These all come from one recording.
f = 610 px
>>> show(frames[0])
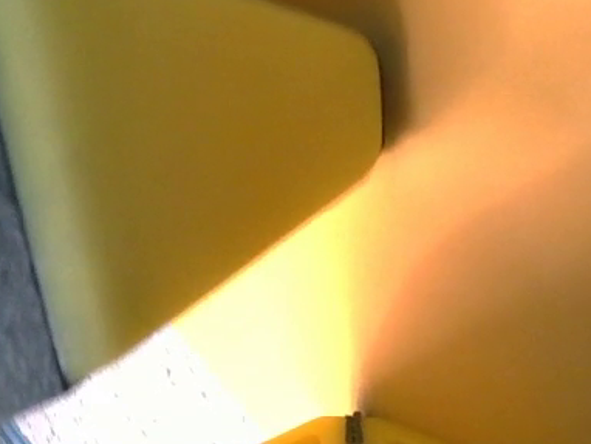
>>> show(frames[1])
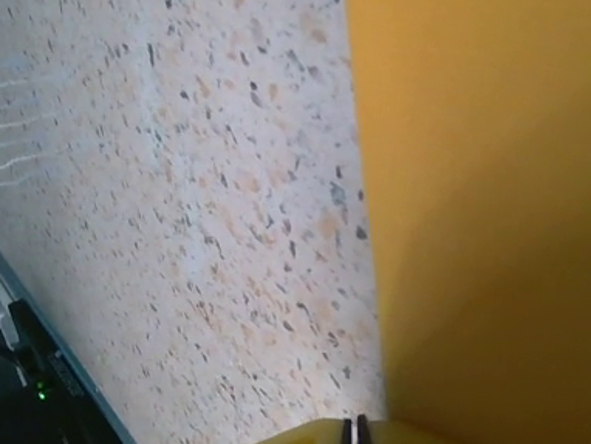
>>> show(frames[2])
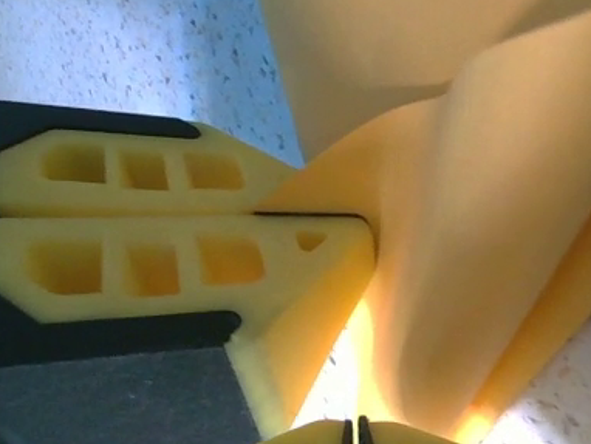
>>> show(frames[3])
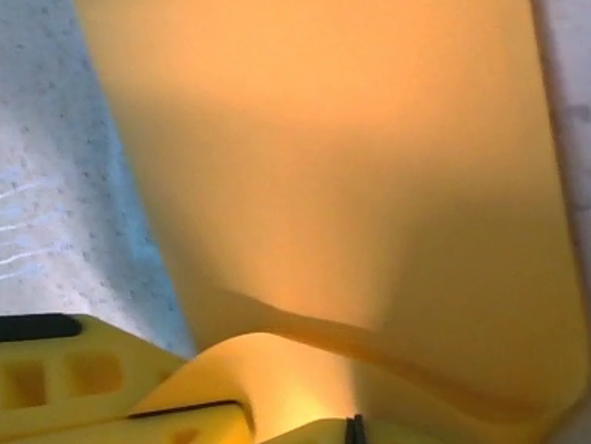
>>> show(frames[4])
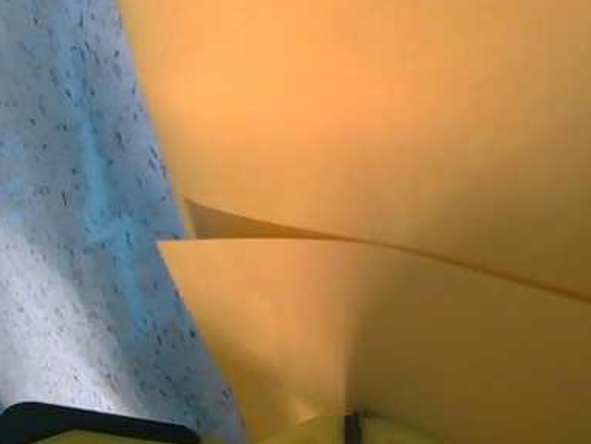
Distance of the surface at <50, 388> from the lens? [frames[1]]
35.7 cm
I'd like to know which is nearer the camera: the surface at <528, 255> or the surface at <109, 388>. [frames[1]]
the surface at <528, 255>
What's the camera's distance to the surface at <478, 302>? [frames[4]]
6.7 cm
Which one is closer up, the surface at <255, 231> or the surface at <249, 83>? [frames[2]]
the surface at <255, 231>
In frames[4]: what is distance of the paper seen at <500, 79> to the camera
5.7 cm
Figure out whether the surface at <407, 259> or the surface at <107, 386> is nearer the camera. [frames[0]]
the surface at <407, 259>
